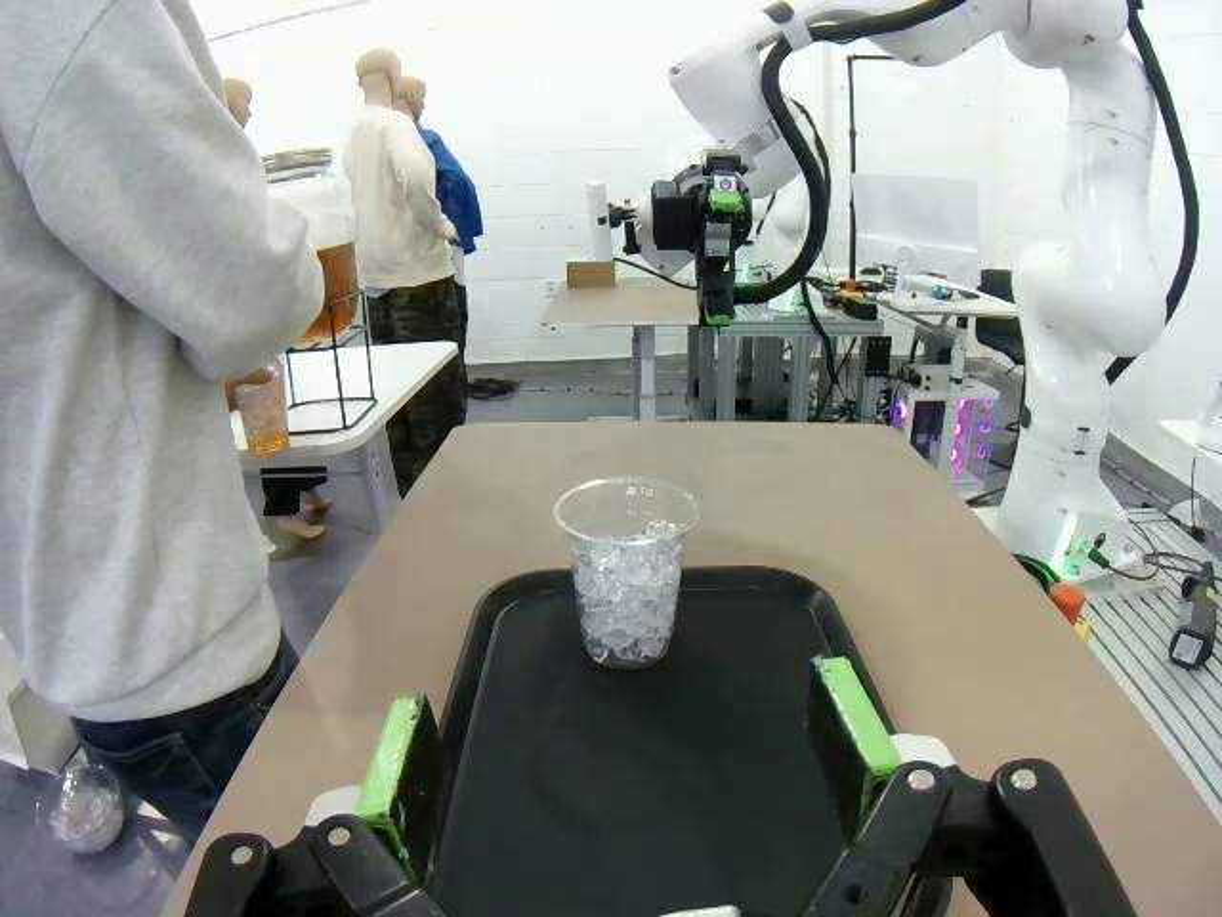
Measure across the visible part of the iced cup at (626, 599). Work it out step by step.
Real size: about 12.7 cm
Edge pixels: (626, 478), (626, 667)
Apparent size = 667 - 478 = 189 px
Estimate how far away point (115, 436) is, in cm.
35.6
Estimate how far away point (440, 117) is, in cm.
354.8
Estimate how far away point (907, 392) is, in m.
2.38
